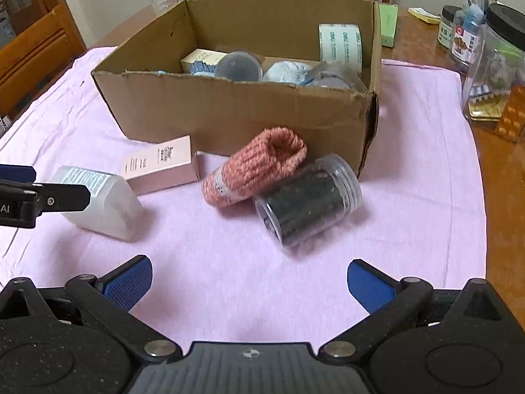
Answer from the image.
Estimate the physical length of the pink knit sock @ (228, 186) from the picture.
[a] 9.4 centimetres
[b] 3.7 centimetres
[c] 5.9 centimetres
[d] 2.3 centimetres
Answer:
a
how far is the pink carton @ (169, 164) from the cardboard box @ (153, 107) in real life
[a] 2.8 centimetres
[b] 4.3 centimetres
[c] 6.4 centimetres
[d] 9.5 centimetres
Answer:
c
How broad is the pink knit sock @ (228, 186)?
[a] 3.5 centimetres
[b] 1.8 centimetres
[c] 7.1 centimetres
[d] 0.9 centimetres
Answer:
a
